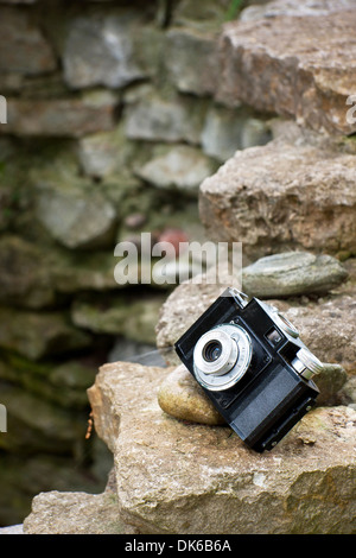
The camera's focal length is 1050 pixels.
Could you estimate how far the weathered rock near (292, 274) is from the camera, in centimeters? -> 98.5 cm
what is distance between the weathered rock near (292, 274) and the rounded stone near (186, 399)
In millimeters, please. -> 197 mm
